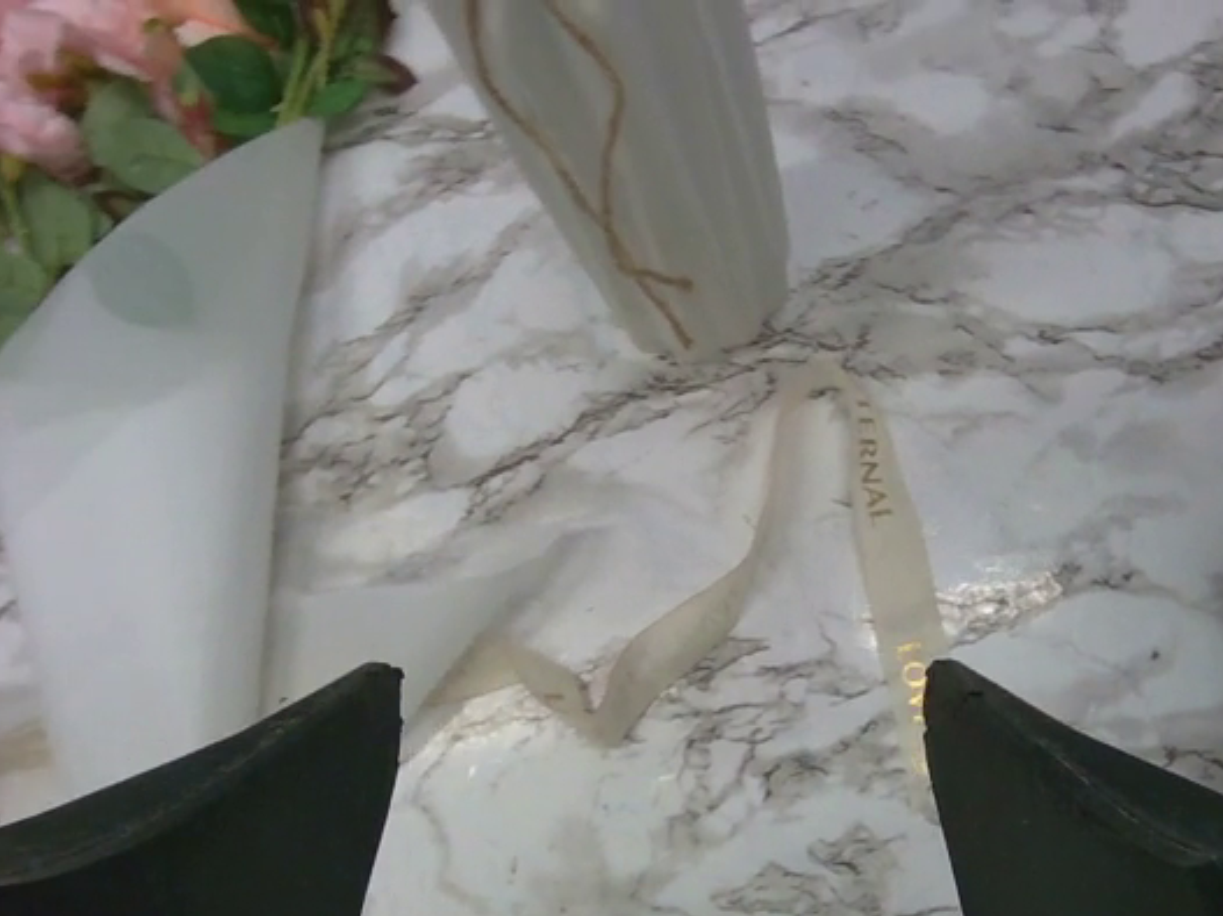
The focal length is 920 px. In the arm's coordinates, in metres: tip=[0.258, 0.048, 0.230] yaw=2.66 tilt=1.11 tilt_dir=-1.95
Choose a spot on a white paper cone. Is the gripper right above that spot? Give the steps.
White paper cone: at (133, 405)
Going straight down, the gripper lands at: (794, 738)
Gap right in the picture ≈ -0.261 m
Gap up in the picture ≈ 0.135 m
Picture right, in the arm's axes = (cos(yaw), sin(yaw)) = (cos(2.66), sin(2.66)) = (-0.886, 0.463)
Picture up, in the arm's axes = (-sin(yaw), cos(yaw)) = (-0.463, -0.886)
Move = gap right × picture right + gap up × picture up = -0.261 × (-0.886, 0.463) + 0.135 × (-0.463, -0.886) = (0.169, -0.240) m
New position = tip + move = (0.258, 0.048) + (0.169, -0.240) = (0.427, -0.192) m
Length of the move = √(0.169² + (-0.240)²) = 0.294 m
Lined up (within 0.02 m)? 0.294 ≥ 0.02, so no
